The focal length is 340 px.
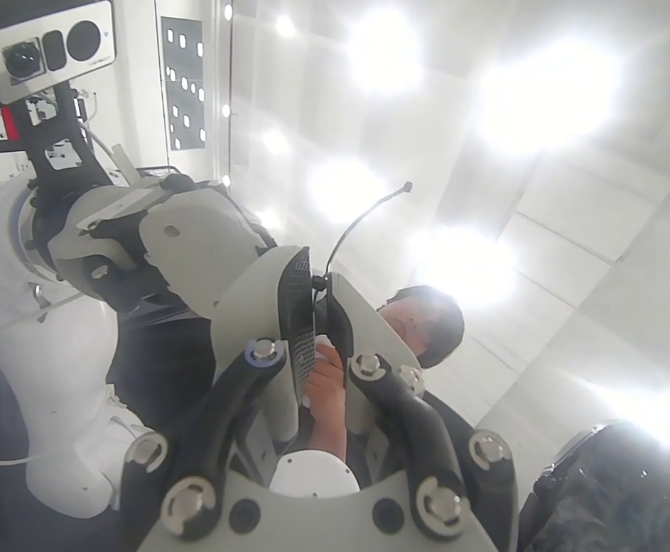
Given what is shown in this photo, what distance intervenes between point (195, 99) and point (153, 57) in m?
0.923

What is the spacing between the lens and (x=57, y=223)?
0.166m

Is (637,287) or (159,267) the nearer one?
(159,267)

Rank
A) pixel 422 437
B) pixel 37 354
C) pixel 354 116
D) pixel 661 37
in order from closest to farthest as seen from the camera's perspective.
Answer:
pixel 422 437 → pixel 37 354 → pixel 661 37 → pixel 354 116

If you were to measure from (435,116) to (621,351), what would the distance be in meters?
3.663

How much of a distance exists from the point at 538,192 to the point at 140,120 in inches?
250.86

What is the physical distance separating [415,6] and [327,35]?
1396 mm

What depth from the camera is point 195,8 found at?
5.591m

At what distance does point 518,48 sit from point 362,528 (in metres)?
4.952

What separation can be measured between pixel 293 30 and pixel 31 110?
20.602ft

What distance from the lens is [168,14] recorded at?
537.0cm

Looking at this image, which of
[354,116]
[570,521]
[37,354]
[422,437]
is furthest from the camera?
[354,116]

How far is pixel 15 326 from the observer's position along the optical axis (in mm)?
242

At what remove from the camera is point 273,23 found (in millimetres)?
5369

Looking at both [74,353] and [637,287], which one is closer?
[74,353]

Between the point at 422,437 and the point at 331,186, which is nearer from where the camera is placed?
the point at 422,437

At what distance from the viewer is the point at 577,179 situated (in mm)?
3889

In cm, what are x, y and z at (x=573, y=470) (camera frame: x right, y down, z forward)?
(28.6, 23.3, 39.5)

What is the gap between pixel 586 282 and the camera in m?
4.161

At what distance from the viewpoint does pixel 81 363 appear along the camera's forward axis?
0.972 feet

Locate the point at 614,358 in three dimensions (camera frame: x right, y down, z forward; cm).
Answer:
(343.1, 101.3, 408.7)

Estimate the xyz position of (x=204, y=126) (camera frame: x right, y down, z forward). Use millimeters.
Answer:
(-2572, -2944, 6567)

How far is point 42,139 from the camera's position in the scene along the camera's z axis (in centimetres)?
16.5
